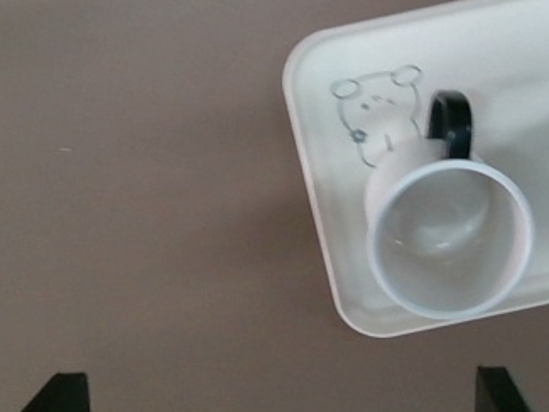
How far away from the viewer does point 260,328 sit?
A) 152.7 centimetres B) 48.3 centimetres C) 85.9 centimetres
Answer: B
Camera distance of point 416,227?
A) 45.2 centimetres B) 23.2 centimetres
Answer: A
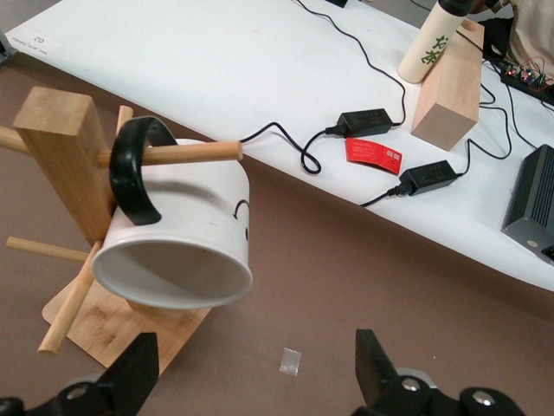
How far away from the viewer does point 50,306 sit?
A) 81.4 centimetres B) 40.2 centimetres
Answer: B
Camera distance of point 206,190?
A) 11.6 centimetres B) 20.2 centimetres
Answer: B
